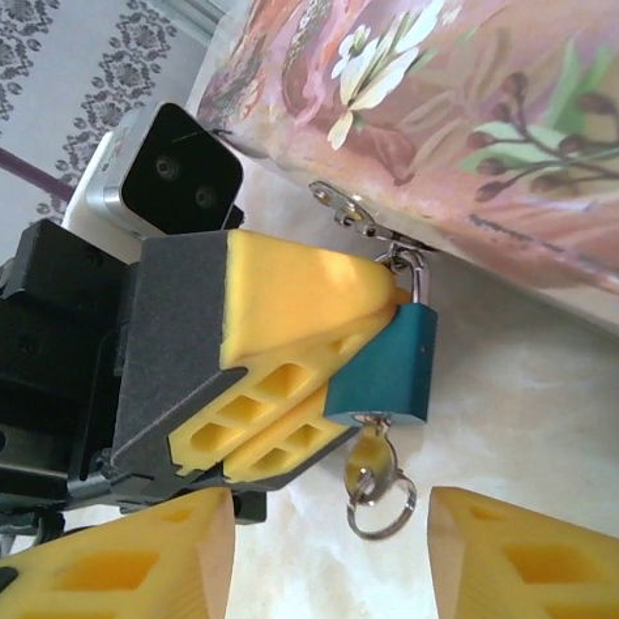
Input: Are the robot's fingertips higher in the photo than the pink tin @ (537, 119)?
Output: no
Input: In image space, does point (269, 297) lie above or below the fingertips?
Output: above
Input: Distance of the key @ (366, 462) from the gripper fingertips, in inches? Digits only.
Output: 0.5
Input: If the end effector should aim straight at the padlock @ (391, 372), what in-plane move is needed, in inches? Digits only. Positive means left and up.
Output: -0.5, 0.7
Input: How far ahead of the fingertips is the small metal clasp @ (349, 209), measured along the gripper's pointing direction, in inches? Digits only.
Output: 1.2
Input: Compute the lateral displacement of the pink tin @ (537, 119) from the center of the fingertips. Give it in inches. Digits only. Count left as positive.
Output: -1.1
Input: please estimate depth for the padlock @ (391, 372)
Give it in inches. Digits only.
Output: 4.1
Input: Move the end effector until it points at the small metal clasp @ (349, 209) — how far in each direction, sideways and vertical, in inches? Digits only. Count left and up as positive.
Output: -0.1, 1.9
